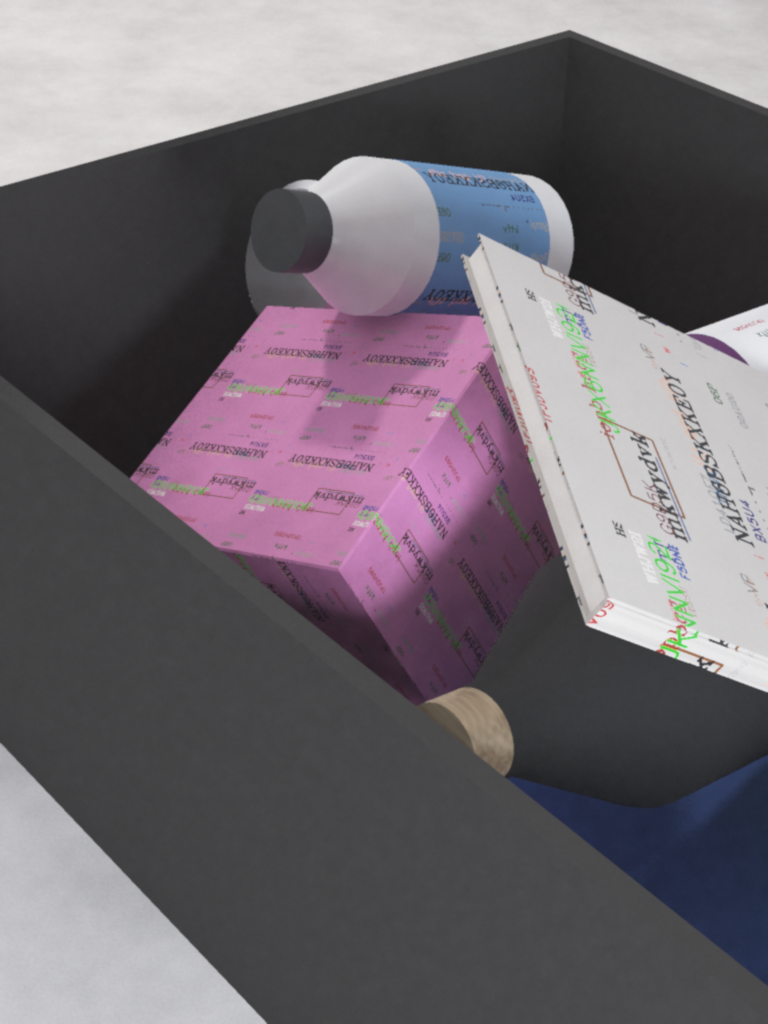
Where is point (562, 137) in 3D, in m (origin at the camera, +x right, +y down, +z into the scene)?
(0.090, -0.189, 0.906)

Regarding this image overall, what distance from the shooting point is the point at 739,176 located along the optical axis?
82.4cm

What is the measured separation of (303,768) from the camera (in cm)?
50.3

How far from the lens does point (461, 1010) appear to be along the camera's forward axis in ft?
1.576

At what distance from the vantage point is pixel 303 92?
1.268 m

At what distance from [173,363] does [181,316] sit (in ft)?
0.075

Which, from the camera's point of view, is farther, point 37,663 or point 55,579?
point 37,663

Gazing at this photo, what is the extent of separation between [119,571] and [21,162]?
2.182 ft

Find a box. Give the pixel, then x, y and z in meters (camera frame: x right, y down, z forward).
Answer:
(366, 485), at (-0.006, -0.009, 0.618)

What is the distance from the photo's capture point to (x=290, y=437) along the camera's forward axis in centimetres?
65.8

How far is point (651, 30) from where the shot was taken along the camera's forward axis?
1394 mm

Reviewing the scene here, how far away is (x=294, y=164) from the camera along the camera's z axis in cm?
80.1

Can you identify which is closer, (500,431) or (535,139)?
(500,431)

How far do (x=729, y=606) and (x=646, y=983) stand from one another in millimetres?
105

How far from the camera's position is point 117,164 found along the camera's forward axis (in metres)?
0.739

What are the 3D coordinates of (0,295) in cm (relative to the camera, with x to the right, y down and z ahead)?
(-15.6, -8.8, 73.1)

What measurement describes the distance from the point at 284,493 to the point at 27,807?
15.5 centimetres

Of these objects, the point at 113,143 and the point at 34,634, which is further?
the point at 113,143
